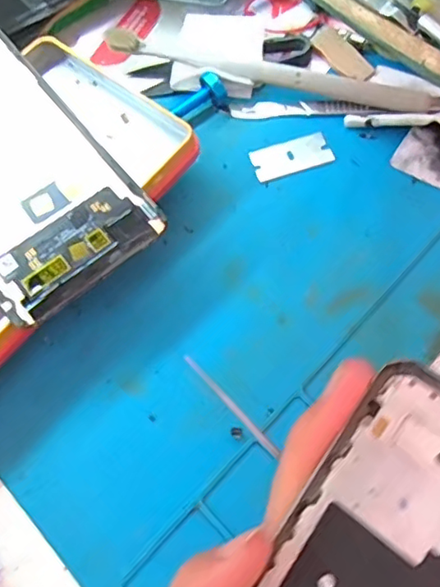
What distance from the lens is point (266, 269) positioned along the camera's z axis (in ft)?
0.84

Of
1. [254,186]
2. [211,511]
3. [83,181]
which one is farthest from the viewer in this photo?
[254,186]

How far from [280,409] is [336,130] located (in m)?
0.14

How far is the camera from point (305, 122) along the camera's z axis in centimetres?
28.3

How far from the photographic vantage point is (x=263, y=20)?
0.31 metres

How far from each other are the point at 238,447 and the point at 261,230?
96mm

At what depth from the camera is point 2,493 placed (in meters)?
0.24

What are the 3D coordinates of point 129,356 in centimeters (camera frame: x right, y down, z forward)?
(-3.7, 2.6, 24.9)

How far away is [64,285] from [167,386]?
0.189 feet

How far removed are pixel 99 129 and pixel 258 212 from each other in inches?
3.40

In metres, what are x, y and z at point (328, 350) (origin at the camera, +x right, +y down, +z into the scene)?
(0.046, 0.023, 0.237)

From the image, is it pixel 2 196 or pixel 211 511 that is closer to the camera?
pixel 211 511

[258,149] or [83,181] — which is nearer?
[83,181]

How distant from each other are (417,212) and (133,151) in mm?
135

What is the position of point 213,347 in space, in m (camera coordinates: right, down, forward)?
(-0.002, 0.022, 0.244)

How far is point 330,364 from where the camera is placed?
0.23 metres

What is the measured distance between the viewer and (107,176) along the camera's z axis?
0.25 m

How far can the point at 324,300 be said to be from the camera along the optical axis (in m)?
0.24

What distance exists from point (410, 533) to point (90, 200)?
6.98 inches

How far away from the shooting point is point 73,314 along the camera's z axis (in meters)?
0.26

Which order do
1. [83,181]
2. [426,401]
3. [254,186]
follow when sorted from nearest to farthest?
[426,401] < [83,181] < [254,186]

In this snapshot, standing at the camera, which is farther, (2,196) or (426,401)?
(2,196)

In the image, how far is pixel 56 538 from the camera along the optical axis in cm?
22.6
